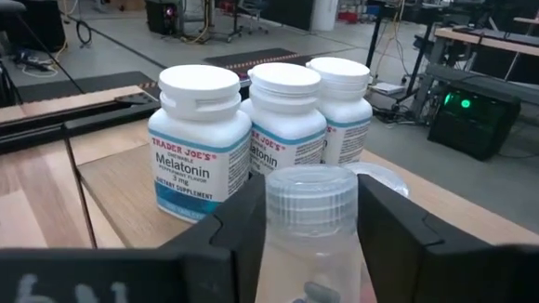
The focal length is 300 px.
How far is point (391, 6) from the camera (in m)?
2.521
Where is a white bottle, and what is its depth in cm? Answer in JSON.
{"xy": [199, 125], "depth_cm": 14.3}
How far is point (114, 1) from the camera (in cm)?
494.0
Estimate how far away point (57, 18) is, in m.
2.955
